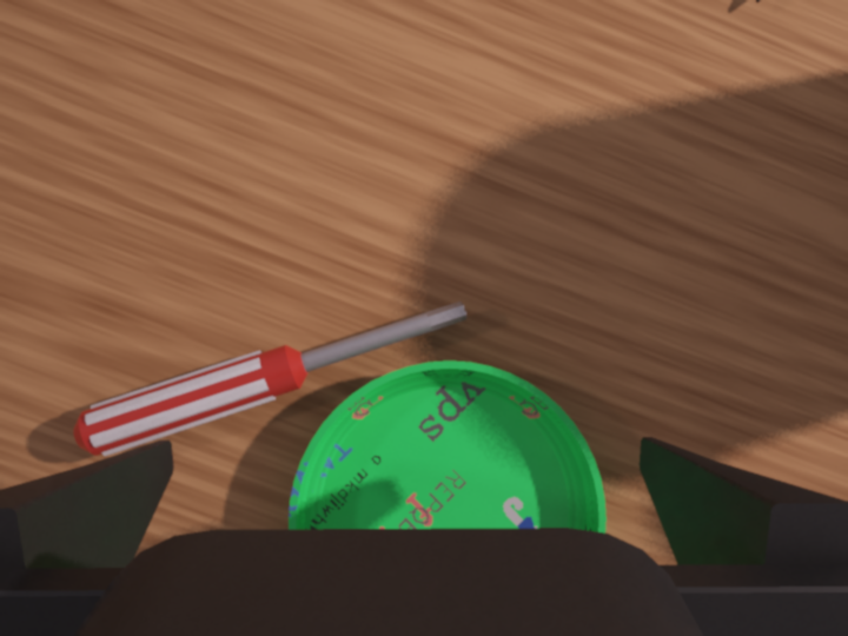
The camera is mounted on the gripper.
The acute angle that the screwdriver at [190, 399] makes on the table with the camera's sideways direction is 18°.
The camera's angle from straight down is 4°.
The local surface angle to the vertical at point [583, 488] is 30°.
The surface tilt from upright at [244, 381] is 82°.
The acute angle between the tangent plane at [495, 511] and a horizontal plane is 0°.
